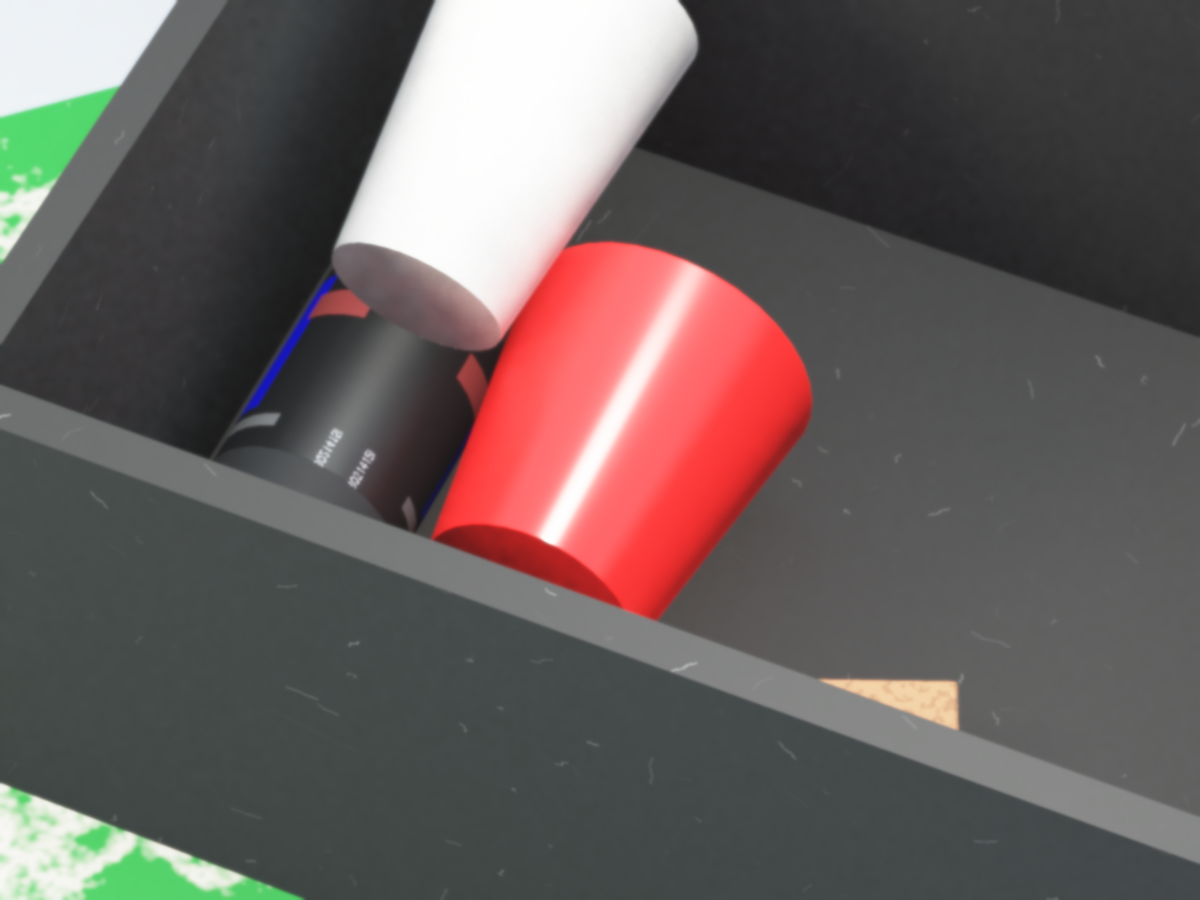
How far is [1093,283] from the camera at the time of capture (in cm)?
164.8

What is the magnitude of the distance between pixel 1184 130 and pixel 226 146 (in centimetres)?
27.5

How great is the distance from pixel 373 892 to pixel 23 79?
1.49 metres

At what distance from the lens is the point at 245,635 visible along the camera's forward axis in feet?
4.71

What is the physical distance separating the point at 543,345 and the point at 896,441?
13.2 cm

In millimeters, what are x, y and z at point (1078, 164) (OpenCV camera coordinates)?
(140, -83, 1610)

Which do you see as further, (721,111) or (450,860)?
(721,111)

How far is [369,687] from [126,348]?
145 millimetres

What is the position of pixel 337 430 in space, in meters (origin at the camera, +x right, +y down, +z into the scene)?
(-0.074, -0.005, 1.548)

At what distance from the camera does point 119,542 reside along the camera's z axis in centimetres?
142.8

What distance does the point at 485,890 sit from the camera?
148.1 cm

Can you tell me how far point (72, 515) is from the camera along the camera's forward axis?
1.43 meters

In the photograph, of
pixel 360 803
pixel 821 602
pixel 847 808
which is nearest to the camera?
pixel 847 808

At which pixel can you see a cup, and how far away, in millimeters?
(502, 154), 1532 millimeters

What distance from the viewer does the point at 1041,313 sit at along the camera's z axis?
165.2 centimetres

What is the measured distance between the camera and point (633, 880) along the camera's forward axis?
144.6 cm

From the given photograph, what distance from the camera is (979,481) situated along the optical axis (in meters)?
1.61

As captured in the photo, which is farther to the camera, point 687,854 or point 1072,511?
point 1072,511
